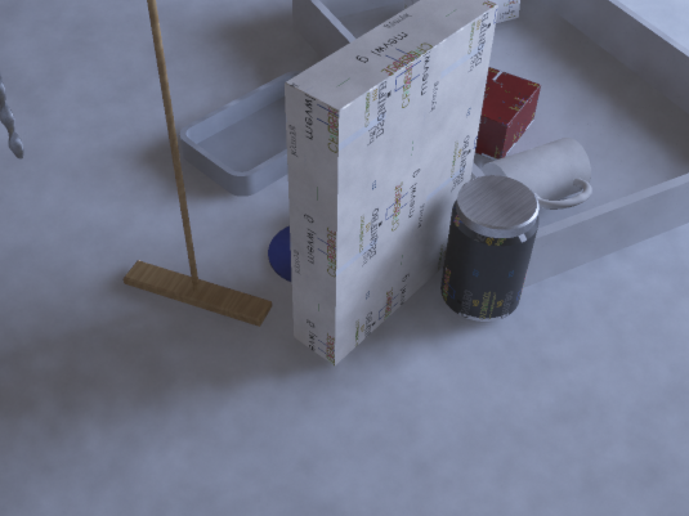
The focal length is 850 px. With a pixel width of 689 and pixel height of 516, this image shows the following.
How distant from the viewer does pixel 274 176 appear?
103.0cm

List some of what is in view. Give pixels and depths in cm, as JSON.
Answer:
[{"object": "mug", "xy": [549, 173], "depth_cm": 96.1}, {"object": "box", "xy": [381, 164], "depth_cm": 71.1}, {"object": "jar", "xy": [488, 247], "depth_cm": 80.2}]

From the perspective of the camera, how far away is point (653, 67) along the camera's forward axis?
1175mm

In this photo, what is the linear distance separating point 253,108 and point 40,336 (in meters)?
0.423

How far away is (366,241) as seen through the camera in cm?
76.0

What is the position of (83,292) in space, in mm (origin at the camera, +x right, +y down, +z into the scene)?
(-278, 37, 903)

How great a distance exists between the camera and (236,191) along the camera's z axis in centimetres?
101.0

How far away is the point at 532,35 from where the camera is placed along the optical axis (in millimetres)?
1277

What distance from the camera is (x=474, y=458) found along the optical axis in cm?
77.2

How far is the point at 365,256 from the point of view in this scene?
77.3 cm

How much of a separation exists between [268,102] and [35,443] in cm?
55.3

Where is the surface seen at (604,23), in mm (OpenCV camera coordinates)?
(381, -343, 1235)

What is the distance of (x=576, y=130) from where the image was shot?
3.653 feet
